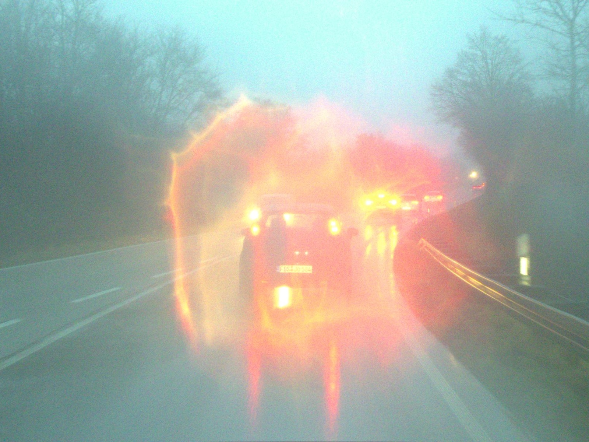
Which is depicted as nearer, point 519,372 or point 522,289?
point 519,372

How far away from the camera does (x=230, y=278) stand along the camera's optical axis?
56.9 feet

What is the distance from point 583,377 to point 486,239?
2.82 meters

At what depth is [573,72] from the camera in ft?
98.0

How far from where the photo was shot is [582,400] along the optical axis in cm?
922

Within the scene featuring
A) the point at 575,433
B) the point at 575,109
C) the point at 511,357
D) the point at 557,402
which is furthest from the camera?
the point at 575,109

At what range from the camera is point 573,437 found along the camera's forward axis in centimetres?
817

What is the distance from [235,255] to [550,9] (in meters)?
15.5

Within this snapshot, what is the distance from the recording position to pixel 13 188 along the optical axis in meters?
40.1

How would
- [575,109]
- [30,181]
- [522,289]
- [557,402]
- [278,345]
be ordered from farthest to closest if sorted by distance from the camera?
[30,181]
[575,109]
[278,345]
[522,289]
[557,402]

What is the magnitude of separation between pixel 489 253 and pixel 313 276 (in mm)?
4443

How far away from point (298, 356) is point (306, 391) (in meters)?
0.48

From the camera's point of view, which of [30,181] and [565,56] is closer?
[565,56]

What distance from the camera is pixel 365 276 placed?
56.3 ft

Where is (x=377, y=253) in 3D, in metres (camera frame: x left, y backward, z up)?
(-1.15, -17.49, -0.45)

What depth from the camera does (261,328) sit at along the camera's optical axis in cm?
1736

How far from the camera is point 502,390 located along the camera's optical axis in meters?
10.3

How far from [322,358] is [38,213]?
26.2 metres

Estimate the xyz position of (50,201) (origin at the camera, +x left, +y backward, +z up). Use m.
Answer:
(8.55, -44.16, 0.68)

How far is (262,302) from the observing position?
56.7 ft

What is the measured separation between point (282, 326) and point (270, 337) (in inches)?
8.7

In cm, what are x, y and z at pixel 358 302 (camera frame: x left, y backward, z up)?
(-86, -1716, -111)
